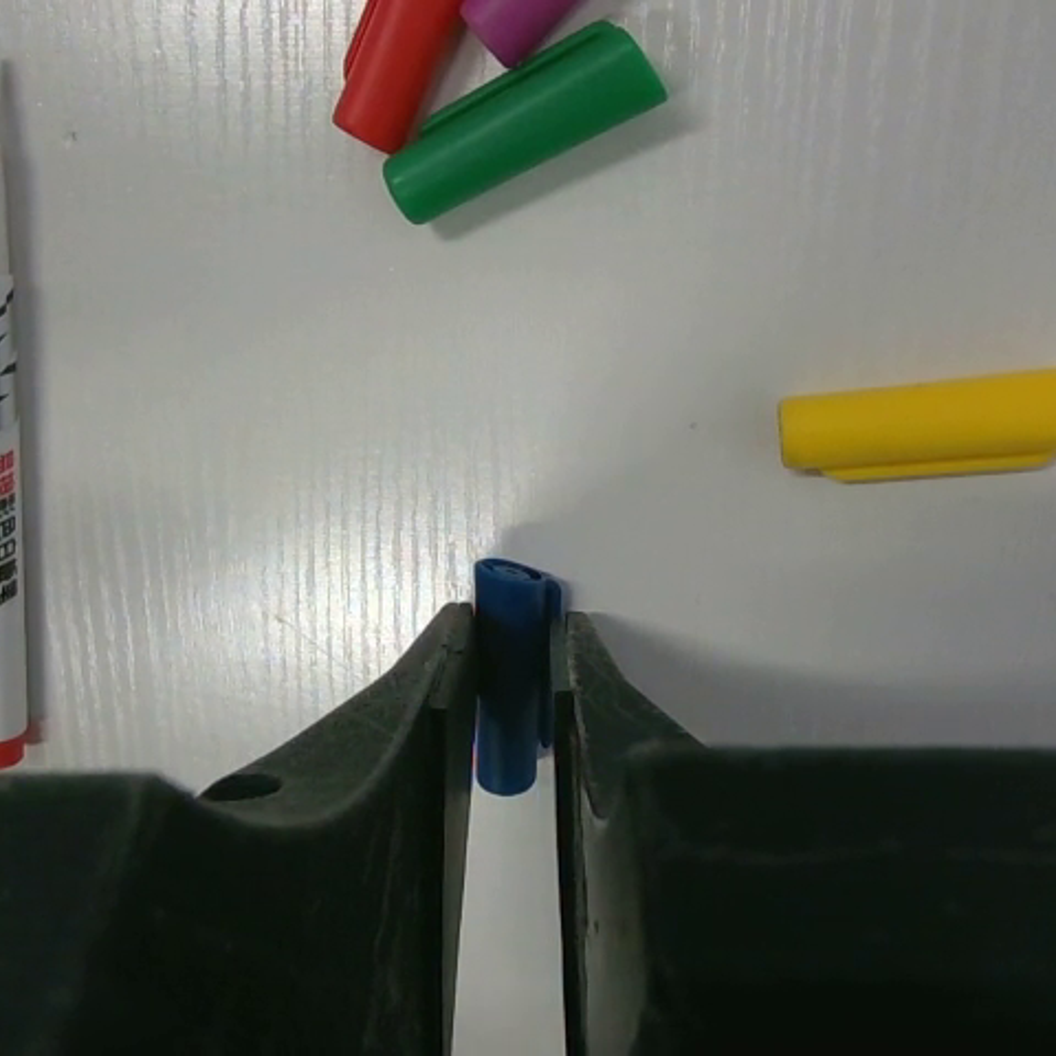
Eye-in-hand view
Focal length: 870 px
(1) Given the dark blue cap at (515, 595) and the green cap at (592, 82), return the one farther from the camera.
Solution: The dark blue cap.
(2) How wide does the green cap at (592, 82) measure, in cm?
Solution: 1.4 cm.
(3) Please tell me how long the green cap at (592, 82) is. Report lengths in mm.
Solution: 40 mm.
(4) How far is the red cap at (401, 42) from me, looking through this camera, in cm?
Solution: 12.2 cm.
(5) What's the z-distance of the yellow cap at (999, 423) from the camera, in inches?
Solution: 4.7 in.
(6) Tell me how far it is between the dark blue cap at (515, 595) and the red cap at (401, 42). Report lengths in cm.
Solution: 8.4 cm.
